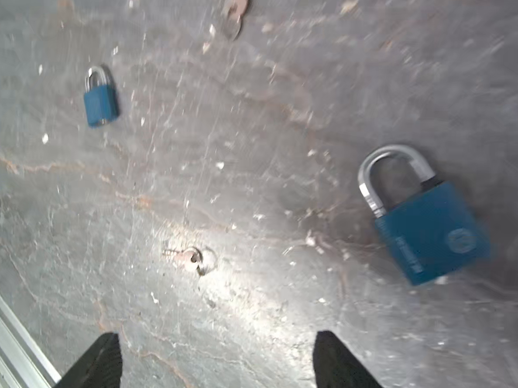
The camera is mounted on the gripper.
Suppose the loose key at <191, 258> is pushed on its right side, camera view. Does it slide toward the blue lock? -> Yes.
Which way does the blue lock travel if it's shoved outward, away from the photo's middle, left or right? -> Left.
